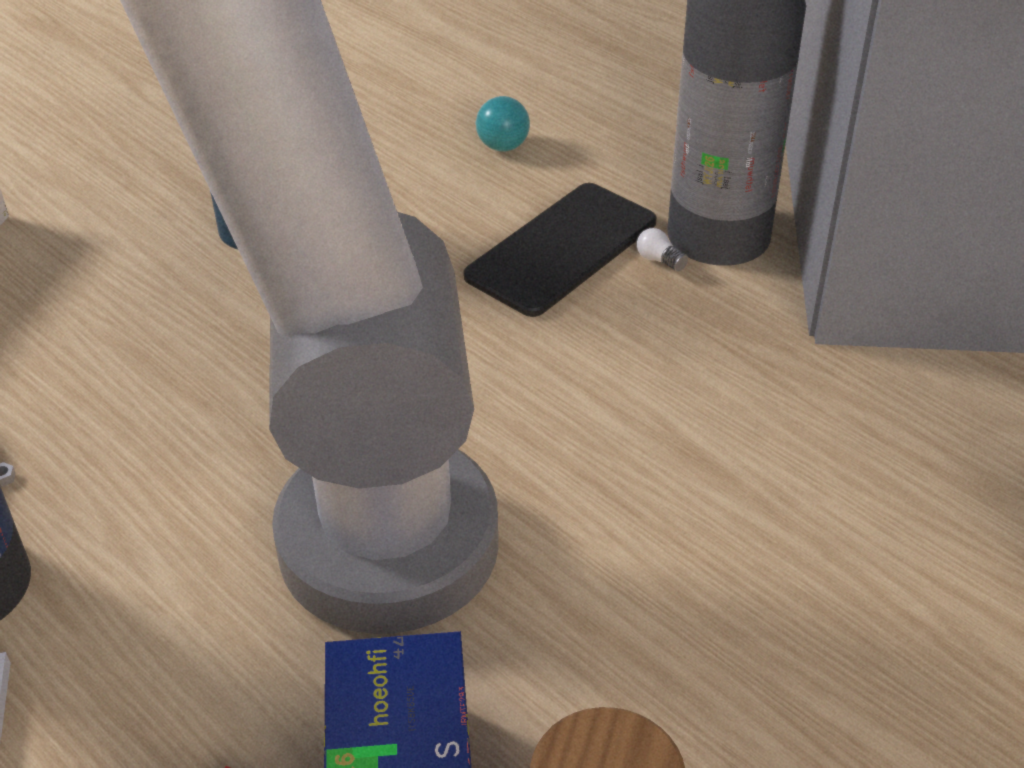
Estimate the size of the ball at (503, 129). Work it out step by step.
Physical size: about 4.2 cm
Edge pixels: (503, 96), (503, 151)
Size in pixels = 151 - 96 = 55 px
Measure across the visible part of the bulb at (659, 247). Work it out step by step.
Physical size: about 3.9 cm
Edge pixels: (639, 237), (687, 261)
Size in pixels = sqrt((687 - 639)^2 + (261 - 237)^2) = 54 px
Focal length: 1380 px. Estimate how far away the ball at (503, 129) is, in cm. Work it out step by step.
Depth = focal length * physical size / size in pixels = 1380 * 4.2 / 55 = 105.4 cm
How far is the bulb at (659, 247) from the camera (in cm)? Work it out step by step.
Depth = focal length * physical size / size in pixels = 1380 * 3.9 / 54 = 99.7 cm
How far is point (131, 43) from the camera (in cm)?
122.2
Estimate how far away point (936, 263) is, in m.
0.875
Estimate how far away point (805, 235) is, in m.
0.971
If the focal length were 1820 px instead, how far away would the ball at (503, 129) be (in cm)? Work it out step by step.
Depth = focal length * physical size / size in pixels = 1820 * 4.2 / 55 = 139.0 cm
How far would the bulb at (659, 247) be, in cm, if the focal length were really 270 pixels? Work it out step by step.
Depth = focal length * physical size / size in pixels = 270 * 3.9 / 54 = 19.5 cm
